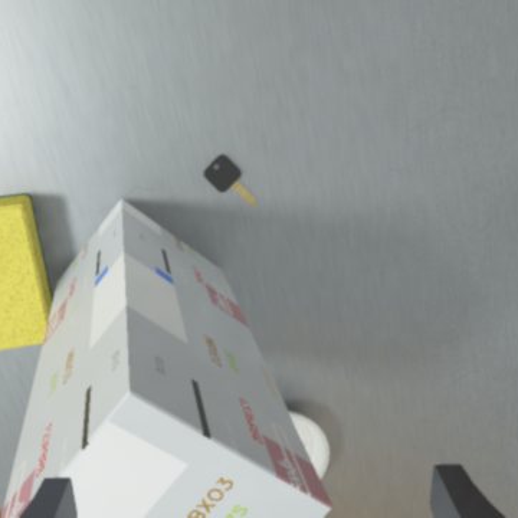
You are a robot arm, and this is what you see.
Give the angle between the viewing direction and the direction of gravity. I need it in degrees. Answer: 24
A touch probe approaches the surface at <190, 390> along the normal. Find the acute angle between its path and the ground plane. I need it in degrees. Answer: 0
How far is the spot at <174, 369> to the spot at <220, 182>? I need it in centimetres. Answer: 22.3
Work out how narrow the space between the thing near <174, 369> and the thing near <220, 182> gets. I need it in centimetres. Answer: 4.6
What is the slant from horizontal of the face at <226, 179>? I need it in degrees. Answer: 1
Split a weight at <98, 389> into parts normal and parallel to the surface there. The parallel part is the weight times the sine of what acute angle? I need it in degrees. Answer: 90
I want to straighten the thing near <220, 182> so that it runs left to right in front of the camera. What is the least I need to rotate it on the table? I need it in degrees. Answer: 47
